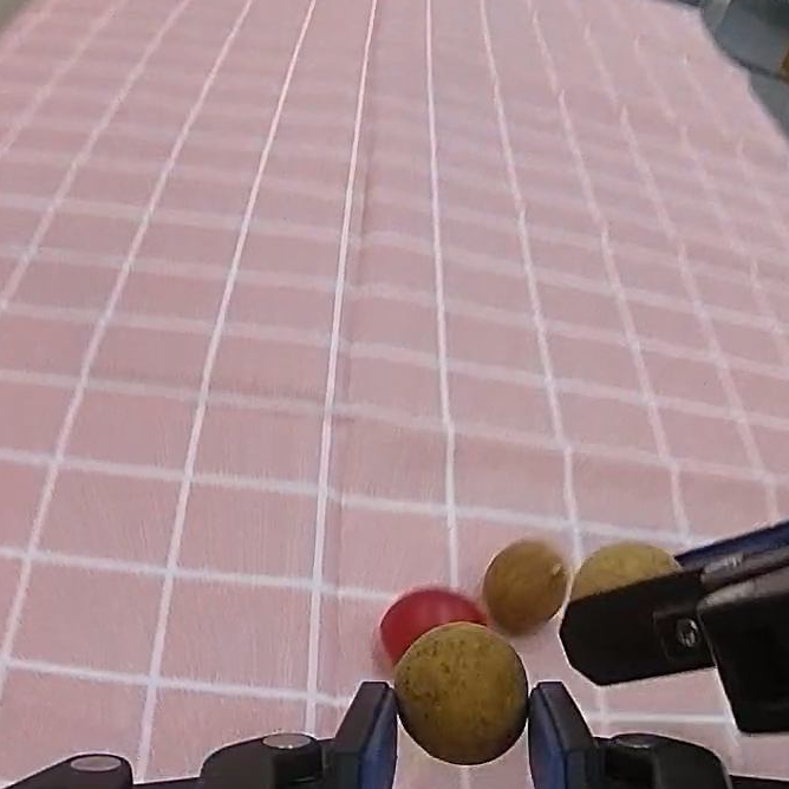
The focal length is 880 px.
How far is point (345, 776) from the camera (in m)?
0.11
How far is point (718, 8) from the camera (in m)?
2.39
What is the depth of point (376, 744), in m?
0.12
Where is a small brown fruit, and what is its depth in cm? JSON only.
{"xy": [457, 679], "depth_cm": 14.5}
